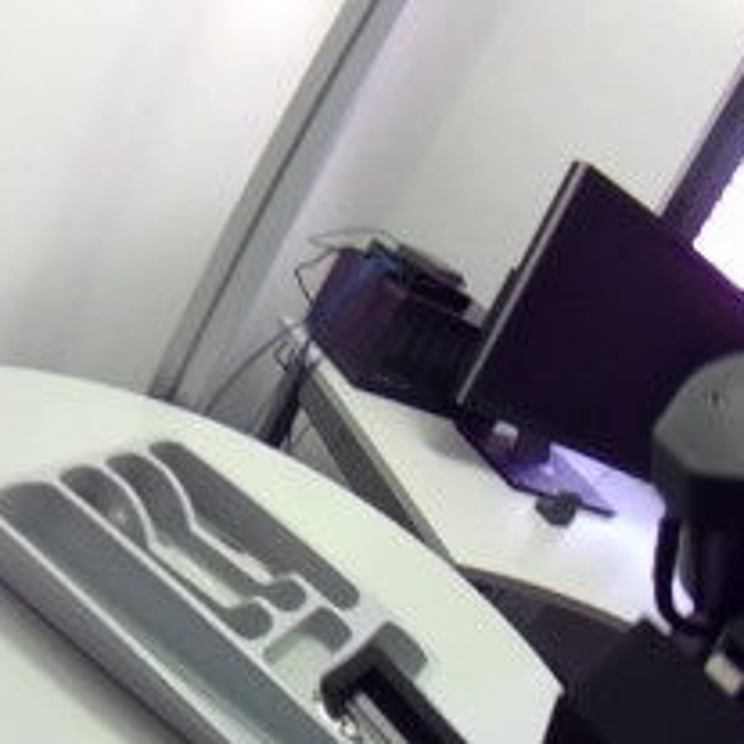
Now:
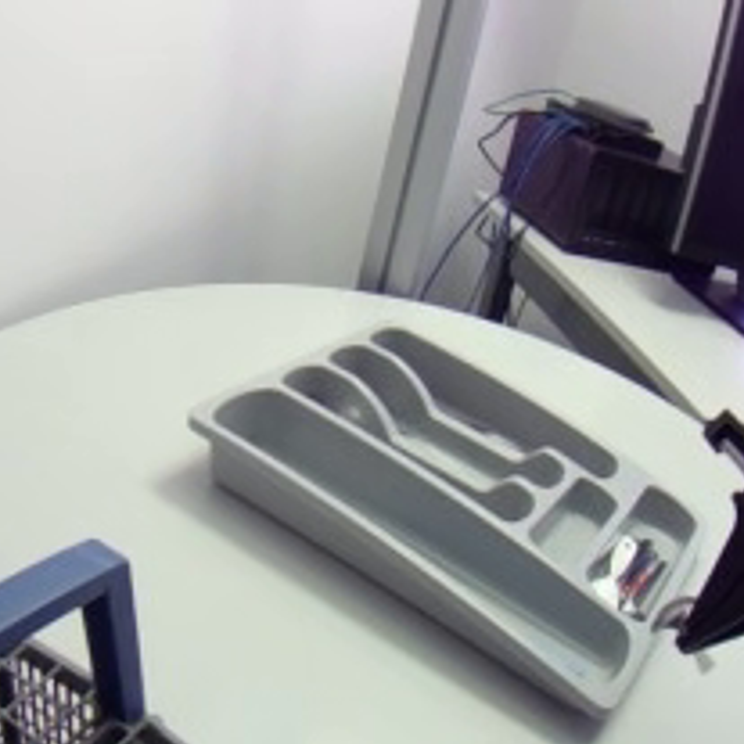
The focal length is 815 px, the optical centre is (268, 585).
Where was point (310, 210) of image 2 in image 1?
[120, 309]
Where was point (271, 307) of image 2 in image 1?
[60, 399]
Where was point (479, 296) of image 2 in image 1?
[264, 416]
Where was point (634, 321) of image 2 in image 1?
[407, 463]
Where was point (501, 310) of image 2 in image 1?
[282, 433]
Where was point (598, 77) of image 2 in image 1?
[426, 226]
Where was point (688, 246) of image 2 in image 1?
[474, 398]
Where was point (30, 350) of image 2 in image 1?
out of view
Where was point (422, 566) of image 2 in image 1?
[157, 670]
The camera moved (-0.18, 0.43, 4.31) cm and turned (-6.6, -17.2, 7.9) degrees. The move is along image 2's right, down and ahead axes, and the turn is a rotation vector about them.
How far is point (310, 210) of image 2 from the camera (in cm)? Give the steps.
Match in image 1: (120, 309)
Lens distortion: too large to triangulate
Depth ≈ 115.5 cm
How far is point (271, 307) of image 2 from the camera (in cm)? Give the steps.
Match in image 1: (60, 399)
Lens distortion: too large to triangulate
Depth ≈ 87.1 cm
